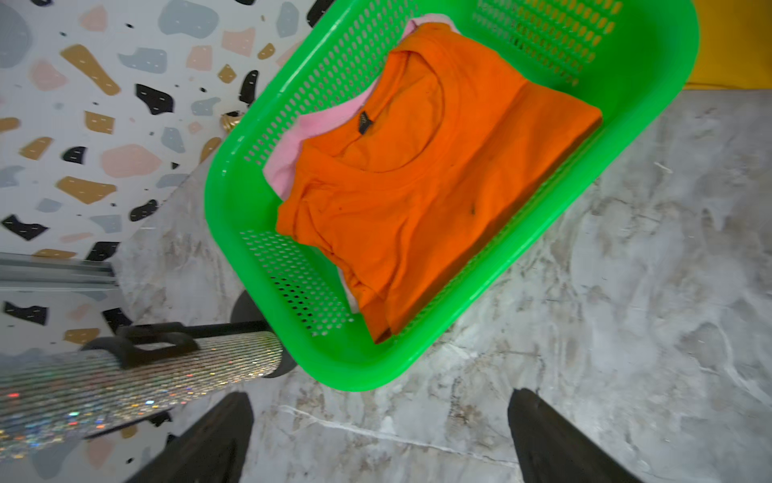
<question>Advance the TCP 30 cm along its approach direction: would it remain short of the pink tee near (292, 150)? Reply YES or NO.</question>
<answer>NO.</answer>
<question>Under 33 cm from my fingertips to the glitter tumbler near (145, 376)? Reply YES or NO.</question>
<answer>YES.</answer>
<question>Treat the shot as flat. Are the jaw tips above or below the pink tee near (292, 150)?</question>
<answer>Below.</answer>
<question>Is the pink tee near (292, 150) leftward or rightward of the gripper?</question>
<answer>Left.</answer>
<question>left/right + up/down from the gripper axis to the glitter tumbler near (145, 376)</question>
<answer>Left 12.9 cm; down 3.7 cm.</answer>
